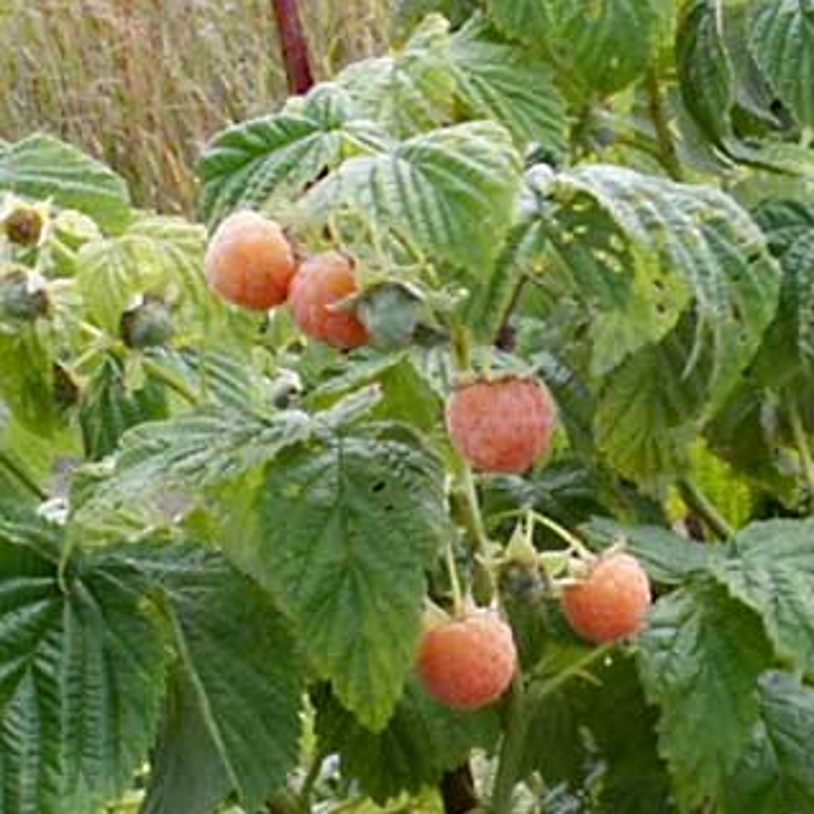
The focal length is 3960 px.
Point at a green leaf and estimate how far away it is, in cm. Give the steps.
Location: (351, 559)
Opposite edges: (344, 433), (367, 725)
Size in the image = sqrt((367 - 344)^2 + (725 - 433)^2) = 293 px
True size: about 6.0 cm
Distance from the camera = focal length * true size / size in the image = 3960 * 6.0 / 293 = 81.1 cm
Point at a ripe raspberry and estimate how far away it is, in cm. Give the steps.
Location: (502, 423)
Opposite edges: (449, 426), (554, 421)
Size in the image = sqrt((554 - 449)^2 + (426 - 421)^2) = 105 px
True size: about 2.1 cm
Distance from the camera = focal length * true size / size in the image = 3960 * 2.1 / 105 = 79.2 cm
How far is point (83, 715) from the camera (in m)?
0.814
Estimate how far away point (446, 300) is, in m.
0.825
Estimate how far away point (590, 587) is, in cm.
84.4
